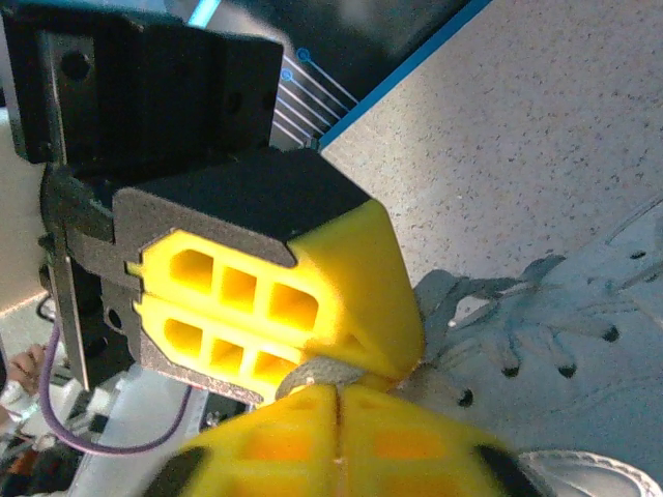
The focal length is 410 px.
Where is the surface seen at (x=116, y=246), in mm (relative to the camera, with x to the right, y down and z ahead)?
(-48, -1, 89)

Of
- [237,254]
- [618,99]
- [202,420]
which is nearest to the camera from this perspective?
[237,254]

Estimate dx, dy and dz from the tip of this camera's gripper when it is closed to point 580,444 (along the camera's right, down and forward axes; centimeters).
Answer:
(5.6, 1.0, 0.0)

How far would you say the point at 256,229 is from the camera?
7.7 centimetres

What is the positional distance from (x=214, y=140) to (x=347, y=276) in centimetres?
6.5

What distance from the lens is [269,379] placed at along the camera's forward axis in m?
0.096

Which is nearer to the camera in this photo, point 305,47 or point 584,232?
point 584,232

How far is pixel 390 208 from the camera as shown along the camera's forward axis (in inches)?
13.60

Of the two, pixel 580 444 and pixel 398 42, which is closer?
pixel 580 444

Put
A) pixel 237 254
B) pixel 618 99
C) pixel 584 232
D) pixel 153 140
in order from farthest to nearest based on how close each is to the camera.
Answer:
1. pixel 618 99
2. pixel 584 232
3. pixel 153 140
4. pixel 237 254

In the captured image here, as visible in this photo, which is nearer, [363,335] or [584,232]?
[363,335]

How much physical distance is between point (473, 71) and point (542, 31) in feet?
0.193

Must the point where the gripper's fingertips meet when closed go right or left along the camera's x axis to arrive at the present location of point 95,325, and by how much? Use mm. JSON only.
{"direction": "left", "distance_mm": 70}

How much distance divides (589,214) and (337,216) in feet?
0.565

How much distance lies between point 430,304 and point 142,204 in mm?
71

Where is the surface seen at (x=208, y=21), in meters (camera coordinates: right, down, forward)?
(-0.151, -0.282, 0.490)

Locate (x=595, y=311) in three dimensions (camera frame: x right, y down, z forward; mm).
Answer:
(63, 14, 97)

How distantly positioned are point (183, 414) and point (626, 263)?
0.470 metres

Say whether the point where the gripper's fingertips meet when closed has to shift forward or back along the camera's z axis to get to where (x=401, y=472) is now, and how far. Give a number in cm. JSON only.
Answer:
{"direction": "back", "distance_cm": 3.4}

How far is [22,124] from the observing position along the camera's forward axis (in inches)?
3.46

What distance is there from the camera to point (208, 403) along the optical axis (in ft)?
1.381

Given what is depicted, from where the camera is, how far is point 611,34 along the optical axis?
0.247 meters

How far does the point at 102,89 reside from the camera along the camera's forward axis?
0.092 m

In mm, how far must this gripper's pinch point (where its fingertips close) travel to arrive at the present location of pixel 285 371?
15

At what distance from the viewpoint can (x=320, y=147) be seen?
1.973 feet

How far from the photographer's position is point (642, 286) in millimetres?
96
